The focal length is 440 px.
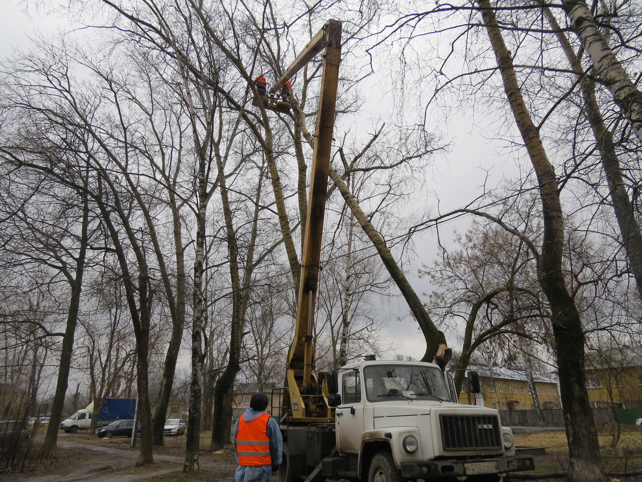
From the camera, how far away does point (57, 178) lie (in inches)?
447

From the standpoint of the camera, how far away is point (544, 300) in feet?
35.0

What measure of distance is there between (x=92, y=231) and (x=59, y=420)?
1010 cm

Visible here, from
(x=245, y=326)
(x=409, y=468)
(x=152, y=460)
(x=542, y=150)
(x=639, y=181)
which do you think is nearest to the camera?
(x=639, y=181)

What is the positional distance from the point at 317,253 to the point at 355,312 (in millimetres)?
18531

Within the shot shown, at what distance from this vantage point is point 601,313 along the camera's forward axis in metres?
6.28

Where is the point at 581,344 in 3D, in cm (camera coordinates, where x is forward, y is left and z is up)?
(727, -427, -169)

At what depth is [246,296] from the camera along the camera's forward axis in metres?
17.1

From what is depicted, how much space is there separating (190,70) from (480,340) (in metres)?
11.4

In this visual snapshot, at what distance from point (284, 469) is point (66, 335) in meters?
12.5

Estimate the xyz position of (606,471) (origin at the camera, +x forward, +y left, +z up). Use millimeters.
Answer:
(7910, -5086, -4106)

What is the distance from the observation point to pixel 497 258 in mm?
9977

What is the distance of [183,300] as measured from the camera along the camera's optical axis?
15359 mm

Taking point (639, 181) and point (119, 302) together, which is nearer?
point (639, 181)

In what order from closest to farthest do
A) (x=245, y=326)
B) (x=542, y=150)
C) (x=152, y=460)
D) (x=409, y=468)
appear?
(x=409, y=468)
(x=542, y=150)
(x=152, y=460)
(x=245, y=326)

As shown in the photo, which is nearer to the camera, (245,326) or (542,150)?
(542,150)

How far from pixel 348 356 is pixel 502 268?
1603cm

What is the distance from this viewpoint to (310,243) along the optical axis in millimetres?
9711

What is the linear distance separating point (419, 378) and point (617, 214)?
13.3 ft

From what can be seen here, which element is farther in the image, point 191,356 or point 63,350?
point 63,350

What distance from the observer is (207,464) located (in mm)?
14297

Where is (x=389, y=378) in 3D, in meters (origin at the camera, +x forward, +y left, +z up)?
(7.45, -1.16, -2.30)

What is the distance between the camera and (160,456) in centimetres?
1709
